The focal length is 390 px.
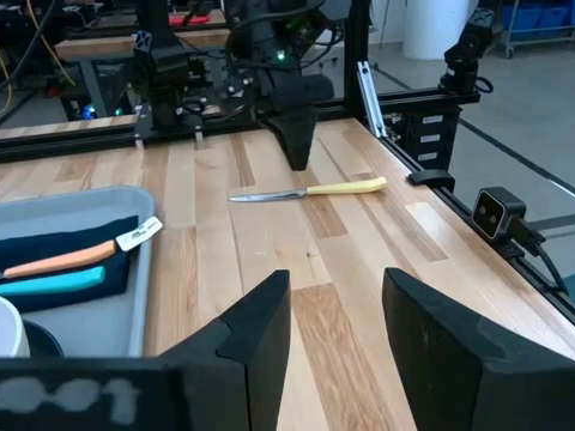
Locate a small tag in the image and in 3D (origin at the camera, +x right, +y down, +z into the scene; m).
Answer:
[143, 234], at (-0.160, 0.021, 0.437)

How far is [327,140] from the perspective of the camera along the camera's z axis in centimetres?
69.5

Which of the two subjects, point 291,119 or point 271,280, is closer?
point 271,280

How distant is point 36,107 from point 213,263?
3.93m

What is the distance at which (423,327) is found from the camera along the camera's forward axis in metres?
0.08

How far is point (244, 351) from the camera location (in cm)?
6.3

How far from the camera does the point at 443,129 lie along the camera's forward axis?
2.724ft

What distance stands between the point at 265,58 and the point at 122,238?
0.25 metres

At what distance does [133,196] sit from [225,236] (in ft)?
0.50

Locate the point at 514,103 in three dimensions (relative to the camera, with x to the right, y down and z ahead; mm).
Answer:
(1920, -947, 3186)

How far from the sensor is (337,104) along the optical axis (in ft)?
2.62

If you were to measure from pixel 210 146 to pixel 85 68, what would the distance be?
1434mm

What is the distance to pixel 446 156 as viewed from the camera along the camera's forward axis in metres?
0.86

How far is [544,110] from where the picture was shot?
3.02m

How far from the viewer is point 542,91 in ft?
11.17

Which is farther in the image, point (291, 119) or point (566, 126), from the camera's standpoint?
point (566, 126)

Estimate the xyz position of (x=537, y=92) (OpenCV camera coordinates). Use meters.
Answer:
(2.250, -1.107, 3.381)
